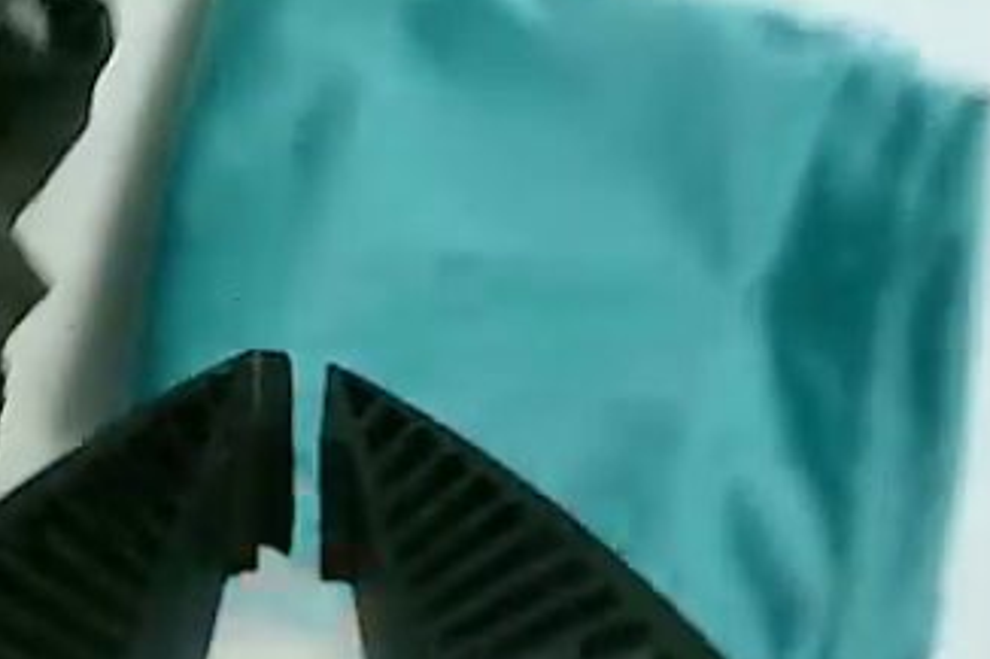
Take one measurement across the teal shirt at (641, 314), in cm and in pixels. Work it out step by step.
Physical size ≈ 15.9 cm
Edges: (165, 160), (962, 418)
Apparent size = √((962 − 165)² + (418 − 160)²) = 838 px
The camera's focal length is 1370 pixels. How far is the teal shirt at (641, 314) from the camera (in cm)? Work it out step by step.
Depth = focal length × physical size ÷ apparent size = 1370 × 15.9 ÷ 838 = 26.0 cm
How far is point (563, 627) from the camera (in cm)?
9.5
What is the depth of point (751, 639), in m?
0.25
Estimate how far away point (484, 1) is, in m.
0.27
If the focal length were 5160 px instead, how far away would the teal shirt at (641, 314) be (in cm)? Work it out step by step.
Depth = focal length × physical size ÷ apparent size = 5160 × 15.9 ÷ 838 = 97.9 cm
